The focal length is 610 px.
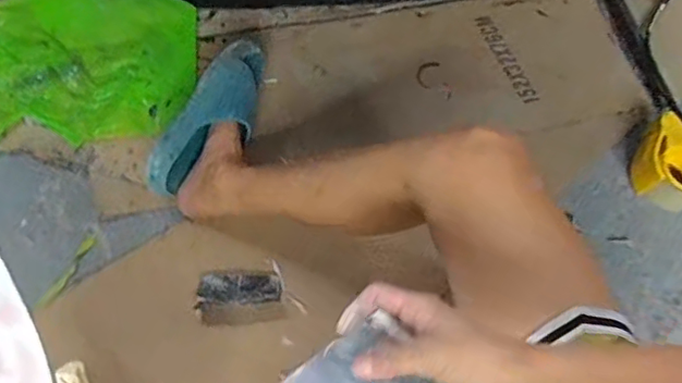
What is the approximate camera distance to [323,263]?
2.869ft

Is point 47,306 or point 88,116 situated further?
point 88,116

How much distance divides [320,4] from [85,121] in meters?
0.47

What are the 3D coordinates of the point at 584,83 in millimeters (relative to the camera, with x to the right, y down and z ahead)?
(419, -190, 1086)

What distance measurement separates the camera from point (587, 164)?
1007 mm

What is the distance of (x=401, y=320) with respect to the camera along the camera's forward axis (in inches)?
19.16

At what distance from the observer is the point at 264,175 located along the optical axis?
30.16 inches

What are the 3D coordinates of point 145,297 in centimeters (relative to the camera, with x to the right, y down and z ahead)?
(-26.4, 14.2, 80.7)

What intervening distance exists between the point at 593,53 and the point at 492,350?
84.9 centimetres

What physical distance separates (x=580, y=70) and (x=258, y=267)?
26.37 inches

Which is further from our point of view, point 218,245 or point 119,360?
point 218,245

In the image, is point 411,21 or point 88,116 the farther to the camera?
point 411,21

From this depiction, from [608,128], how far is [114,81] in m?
0.81

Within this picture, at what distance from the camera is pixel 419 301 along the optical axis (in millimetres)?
470

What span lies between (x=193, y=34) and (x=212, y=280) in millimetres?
448

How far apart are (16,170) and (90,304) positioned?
24.9 cm

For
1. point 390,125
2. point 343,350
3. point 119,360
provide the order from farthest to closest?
point 390,125 > point 119,360 > point 343,350

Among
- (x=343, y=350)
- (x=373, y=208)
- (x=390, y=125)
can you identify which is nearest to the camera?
(x=343, y=350)

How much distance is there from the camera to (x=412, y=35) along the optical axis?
3.546 ft

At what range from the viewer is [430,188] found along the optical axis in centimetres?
60.8

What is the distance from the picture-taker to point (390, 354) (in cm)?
45.1

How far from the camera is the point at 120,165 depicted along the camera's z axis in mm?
898

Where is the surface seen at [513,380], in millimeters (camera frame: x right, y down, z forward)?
(117, 129, 438)
